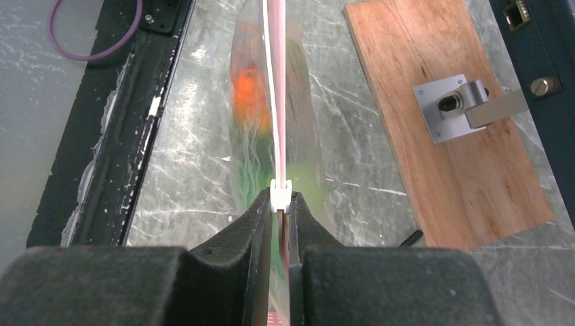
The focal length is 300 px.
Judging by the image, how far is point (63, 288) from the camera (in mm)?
31

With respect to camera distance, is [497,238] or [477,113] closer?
[477,113]

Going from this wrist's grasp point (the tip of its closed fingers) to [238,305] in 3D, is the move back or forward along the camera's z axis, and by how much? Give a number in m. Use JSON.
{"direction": "back", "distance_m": 0.087}

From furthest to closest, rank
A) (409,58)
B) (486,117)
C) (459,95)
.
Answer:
1. (409,58)
2. (459,95)
3. (486,117)

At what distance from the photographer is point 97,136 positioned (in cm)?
42.4

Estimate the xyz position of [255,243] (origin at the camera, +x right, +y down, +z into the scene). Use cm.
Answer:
(-1.1, 2.4, 8.7)

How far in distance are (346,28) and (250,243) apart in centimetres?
50.5

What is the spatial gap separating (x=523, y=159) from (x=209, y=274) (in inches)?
23.25

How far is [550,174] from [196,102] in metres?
0.604

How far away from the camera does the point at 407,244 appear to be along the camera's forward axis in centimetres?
43.6

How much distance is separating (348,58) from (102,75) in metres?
0.390

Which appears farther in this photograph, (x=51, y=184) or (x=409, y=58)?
(x=409, y=58)

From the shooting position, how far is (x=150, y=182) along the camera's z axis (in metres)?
0.425

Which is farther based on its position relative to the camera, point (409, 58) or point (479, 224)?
point (409, 58)

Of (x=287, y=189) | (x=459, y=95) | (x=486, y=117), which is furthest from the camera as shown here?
(x=459, y=95)

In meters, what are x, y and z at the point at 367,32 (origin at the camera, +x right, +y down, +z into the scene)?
(0.126, -0.217, 0.495)

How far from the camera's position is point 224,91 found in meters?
0.462

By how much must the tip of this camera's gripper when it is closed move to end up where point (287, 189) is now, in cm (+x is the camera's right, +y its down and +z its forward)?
(0.3, -0.6, -1.7)

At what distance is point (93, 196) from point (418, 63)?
1.783 feet

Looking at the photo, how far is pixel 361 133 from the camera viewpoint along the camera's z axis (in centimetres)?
47.4

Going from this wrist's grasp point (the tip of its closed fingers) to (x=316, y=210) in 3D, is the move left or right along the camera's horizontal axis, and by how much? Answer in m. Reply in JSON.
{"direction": "right", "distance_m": 0.042}

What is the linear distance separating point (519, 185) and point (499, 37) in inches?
10.92

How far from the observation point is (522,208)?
1.529ft

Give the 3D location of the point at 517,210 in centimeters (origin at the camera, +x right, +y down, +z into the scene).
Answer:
(35.9, 7.7, 46.5)

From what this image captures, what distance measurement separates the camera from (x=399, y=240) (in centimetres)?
44.8

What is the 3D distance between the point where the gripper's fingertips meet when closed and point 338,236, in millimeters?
313

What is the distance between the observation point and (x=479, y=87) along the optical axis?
1.362 ft
